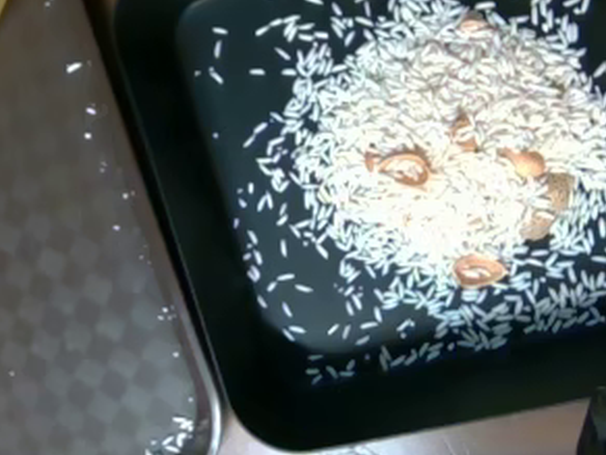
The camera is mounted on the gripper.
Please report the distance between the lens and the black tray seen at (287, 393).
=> Estimated at 281 mm.
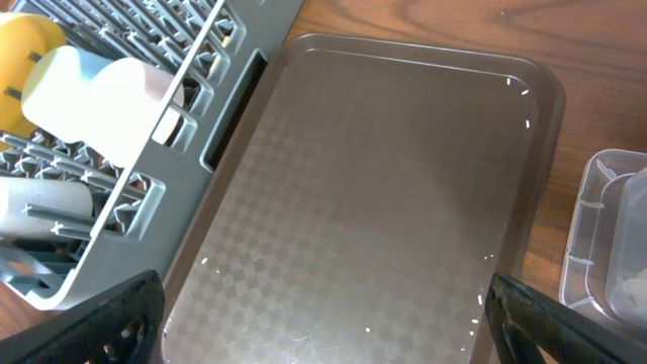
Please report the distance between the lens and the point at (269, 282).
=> Estimated at 316 mm.
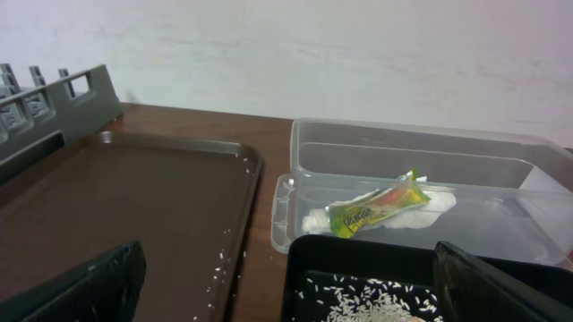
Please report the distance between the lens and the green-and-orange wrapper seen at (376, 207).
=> Estimated at 305 mm.
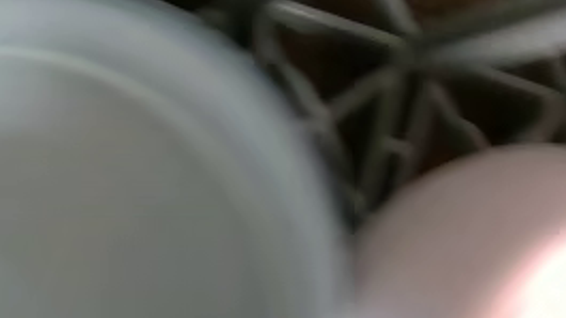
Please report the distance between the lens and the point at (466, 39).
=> Estimated at 174 mm.
